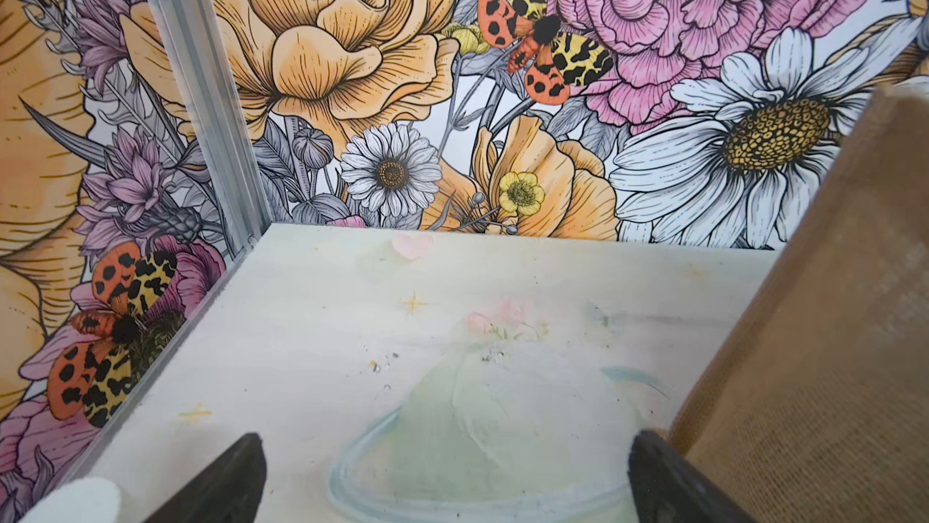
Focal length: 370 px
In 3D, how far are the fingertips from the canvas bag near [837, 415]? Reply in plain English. From the fingertips, the distance to the canvas bag near [837, 415] comes to 13.4 centimetres.
